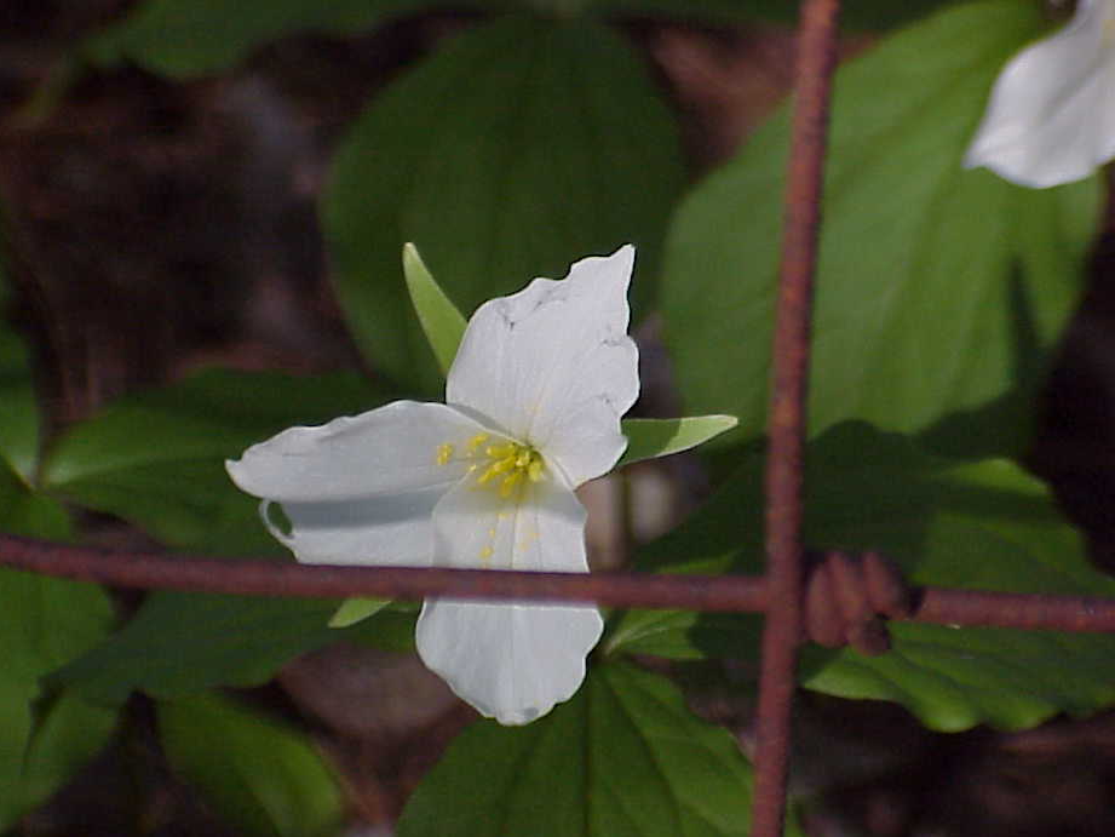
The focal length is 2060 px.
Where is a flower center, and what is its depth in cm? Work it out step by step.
Pixel: (496, 463)
Edges: (436, 449), (542, 474)
Span in pixels = √((542 - 436)² + (474 - 449)²) = 109 px
Actual span ≈ 2.0 cm
Depth = focal length · actual span / span in pixels = 2060 · 2.0 / 109 = 37.8 cm
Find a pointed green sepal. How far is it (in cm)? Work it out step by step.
Pixel: (434, 309)
Edges: (406, 242), (450, 367)
Span in pixels = √((450 - 406)² + (367 - 242)²) = 133 px
Actual span ≈ 2.4 cm
Depth = focal length · actual span / span in pixels = 2060 · 2.4 / 133 = 37.2 cm
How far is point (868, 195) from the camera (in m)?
0.513
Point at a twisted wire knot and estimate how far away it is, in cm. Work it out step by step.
Pixel: (854, 601)
Edges: (805, 591), (909, 609)
Span in pixels = √((909 - 805)² + (609 - 591)²) = 106 px
Actual span ≈ 1.5 cm
Depth = focal length · actual span / span in pixels = 2060 · 1.5 / 106 = 29.2 cm
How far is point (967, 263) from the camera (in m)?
0.503
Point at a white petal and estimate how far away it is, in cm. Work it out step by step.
Pixel: (506, 631)
Edges: (509, 721), (529, 485)
Span in pixels = √((529 - 509)² + (721 - 485)²) = 237 px
Actual span ≈ 4.0 cm
Depth = focal length · actual span / span in pixels = 2060 · 4.0 / 237 = 34.8 cm
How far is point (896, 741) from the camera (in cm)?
55.4
